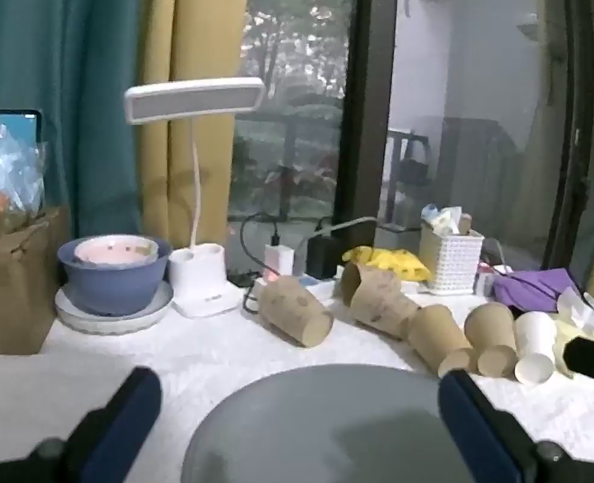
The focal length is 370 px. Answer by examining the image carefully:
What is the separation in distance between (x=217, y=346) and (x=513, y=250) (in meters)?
1.050

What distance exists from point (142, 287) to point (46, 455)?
1.355 feet

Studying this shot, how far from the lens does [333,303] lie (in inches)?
23.42

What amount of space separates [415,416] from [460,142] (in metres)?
0.746

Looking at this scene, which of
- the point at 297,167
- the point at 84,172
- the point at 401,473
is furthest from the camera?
the point at 297,167

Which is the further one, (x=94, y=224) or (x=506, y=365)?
(x=94, y=224)

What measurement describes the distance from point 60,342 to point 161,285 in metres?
0.186

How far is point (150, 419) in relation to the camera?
0.302ft

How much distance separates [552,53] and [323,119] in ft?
3.038

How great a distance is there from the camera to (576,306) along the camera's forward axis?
42.2 centimetres

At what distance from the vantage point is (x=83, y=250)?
0.461 metres

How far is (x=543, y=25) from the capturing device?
33.93 inches

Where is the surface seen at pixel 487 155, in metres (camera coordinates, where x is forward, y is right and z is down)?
(0.907, 0.527, -0.249)

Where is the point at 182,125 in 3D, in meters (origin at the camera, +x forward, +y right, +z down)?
(0.495, -0.163, -0.169)

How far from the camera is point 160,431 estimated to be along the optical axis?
0.916 feet

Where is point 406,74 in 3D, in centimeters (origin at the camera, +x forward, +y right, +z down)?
(73.6, 24.2, -37.6)

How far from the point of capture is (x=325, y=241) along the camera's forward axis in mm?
608

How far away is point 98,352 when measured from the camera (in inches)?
14.84

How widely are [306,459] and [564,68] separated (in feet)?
4.645

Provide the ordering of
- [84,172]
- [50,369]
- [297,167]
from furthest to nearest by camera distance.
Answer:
[297,167], [84,172], [50,369]

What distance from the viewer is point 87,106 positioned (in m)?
0.453

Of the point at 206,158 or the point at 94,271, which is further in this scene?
the point at 206,158

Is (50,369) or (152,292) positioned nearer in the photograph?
(50,369)
